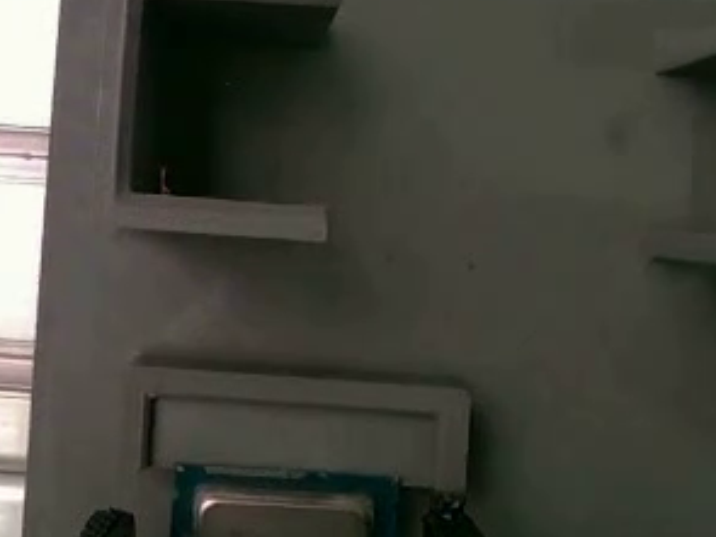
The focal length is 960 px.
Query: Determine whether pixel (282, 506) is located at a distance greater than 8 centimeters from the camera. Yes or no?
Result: yes
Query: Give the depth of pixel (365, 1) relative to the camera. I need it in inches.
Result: approx. 6.7 inches
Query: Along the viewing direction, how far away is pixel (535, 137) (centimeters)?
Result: approx. 17.6 centimeters
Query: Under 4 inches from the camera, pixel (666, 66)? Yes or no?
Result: no
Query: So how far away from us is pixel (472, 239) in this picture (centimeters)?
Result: approx. 17.6 centimeters
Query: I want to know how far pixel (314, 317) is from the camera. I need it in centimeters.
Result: approx. 17.4 centimeters
